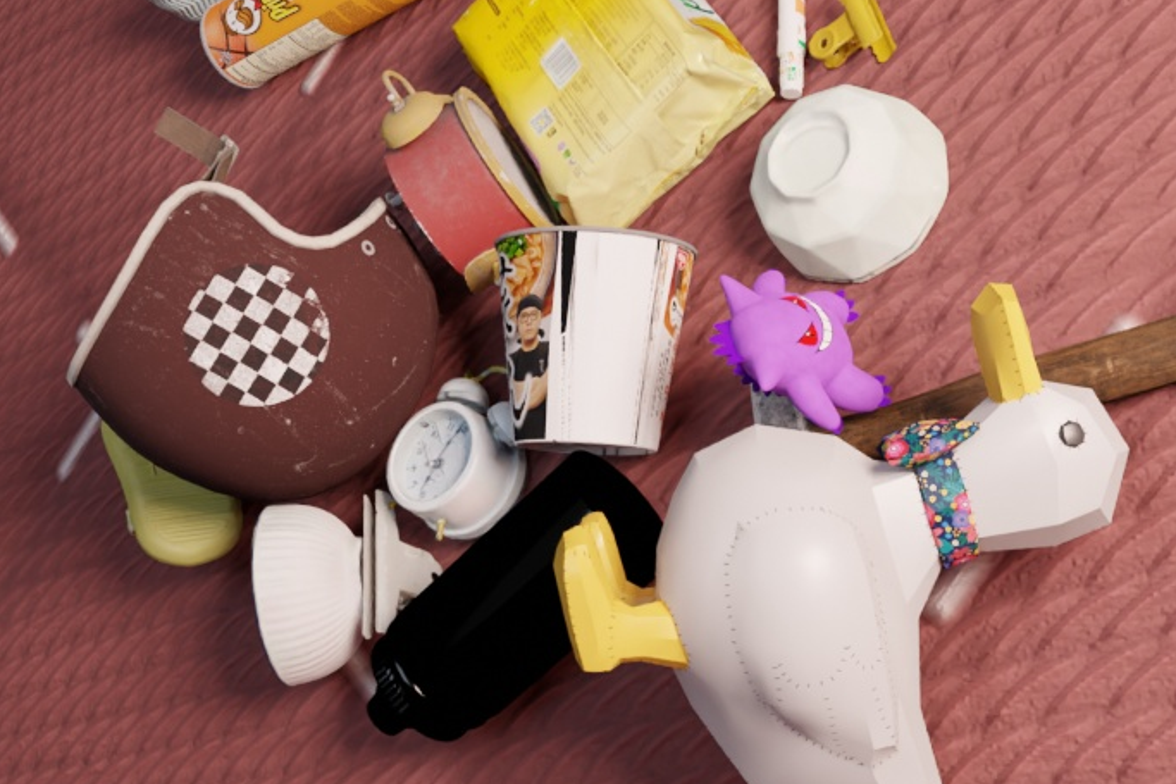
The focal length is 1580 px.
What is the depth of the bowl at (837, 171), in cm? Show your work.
Edges: (750, 183), (949, 183)
Real size parallel to the image plane ≈ 11.4 cm
Size in the image = 949 - 750 = 199 px
Distance from the camera = focal length * real size / size in the image = 1580 * 11.4 / 199 = 90.5 cm
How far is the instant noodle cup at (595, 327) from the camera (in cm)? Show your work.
Edges: (598, 228), (598, 454)
Real size parallel to the image plane ≈ 13.6 cm
Size in the image = 454 - 228 = 226 px
Distance from the camera = focal length * real size / size in the image = 1580 * 13.6 / 226 = 95.1 cm
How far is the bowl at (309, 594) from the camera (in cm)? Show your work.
Edges: (303, 504), (303, 685)
Real size parallel to the image plane ≈ 11.8 cm
Size in the image = 685 - 504 = 181 px
Distance from the camera = focal length * real size / size in the image = 1580 * 11.8 / 181 = 103.0 cm
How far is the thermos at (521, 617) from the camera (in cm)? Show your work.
Edges: (376, 728), (638, 488)
Real size parallel to the image plane ≈ 21.1 cm
Size in the image = sqrt((638 - 376)^2 + (728 - 488)^2) = 355 px
Distance from the camera = focal length * real size / size in the image = 1580 * 21.1 / 355 = 93.9 cm
